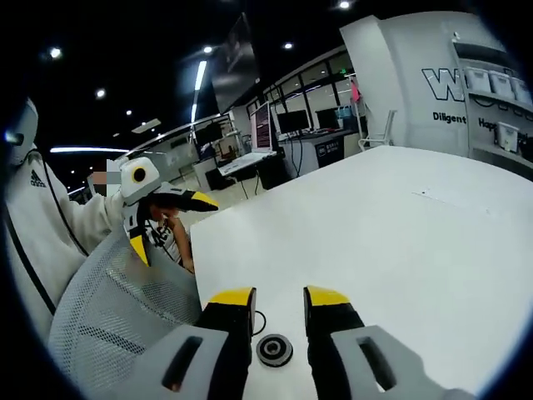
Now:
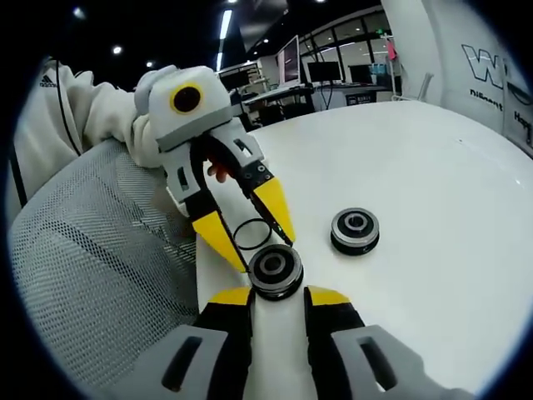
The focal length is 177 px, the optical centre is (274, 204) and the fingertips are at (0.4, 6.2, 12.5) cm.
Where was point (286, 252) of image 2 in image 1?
[280, 339]
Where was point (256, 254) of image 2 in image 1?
[259, 341]
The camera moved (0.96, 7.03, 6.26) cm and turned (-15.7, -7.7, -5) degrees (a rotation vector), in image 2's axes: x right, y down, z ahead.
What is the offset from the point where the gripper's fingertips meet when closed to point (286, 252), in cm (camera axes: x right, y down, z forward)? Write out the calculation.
In image 1: (280, 339)
Lens distortion: too large to triangulate
Depth by eye: about 13.1 cm
Right of the camera = (x - centre x) * depth / focal length = (286 - 274) * 13.1 / 177 = 0.9 cm
Down from the camera = (y - centre y) * depth / focal length = (252 - 204) * 13.1 / 177 = 3.6 cm
From the fingertips = (right, down, depth) - fingertips = (0.9, 3.6, 13.1) - (0.4, 6.2, 12.5) = (0.5, -2.6, 0.6) cm
If I closed now, would that point be between the fingertips? no
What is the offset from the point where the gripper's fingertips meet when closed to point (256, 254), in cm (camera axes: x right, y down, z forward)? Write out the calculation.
In image 1: (259, 341)
Lens distortion: too large to triangulate
Depth by eye: about 13.7 cm
Right of the camera: about -1.5 cm
Down from the camera: about 4.0 cm
From the fingertips = (right, down, depth) - fingertips = (-1.5, 4.0, 13.7) - (0.4, 6.2, 12.5) = (-1.9, -2.2, 1.2) cm
If I closed now, would that point be between the fingertips? no
